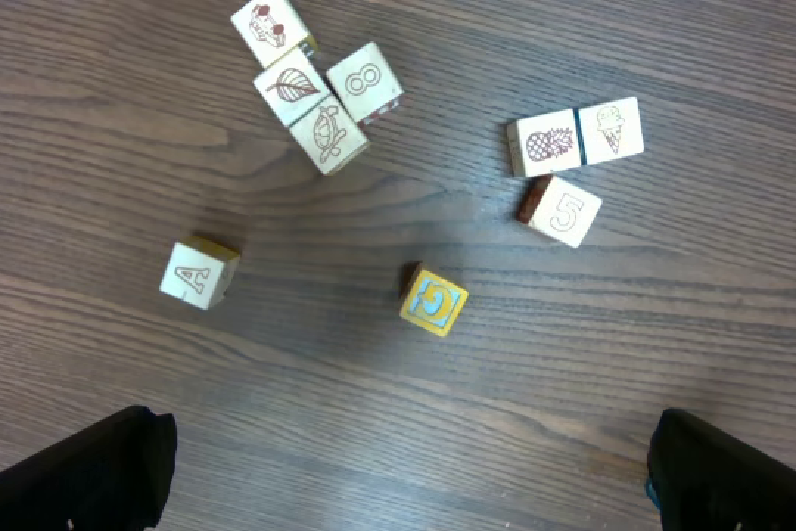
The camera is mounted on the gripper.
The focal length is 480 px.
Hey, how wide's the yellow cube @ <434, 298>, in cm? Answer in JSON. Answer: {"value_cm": 3}
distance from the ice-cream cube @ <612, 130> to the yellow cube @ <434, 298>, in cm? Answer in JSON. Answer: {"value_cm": 13}
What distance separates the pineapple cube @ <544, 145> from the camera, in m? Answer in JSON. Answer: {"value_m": 0.25}
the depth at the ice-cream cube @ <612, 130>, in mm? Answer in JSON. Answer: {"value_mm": 247}
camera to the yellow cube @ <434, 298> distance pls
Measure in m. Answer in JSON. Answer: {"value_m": 0.27}
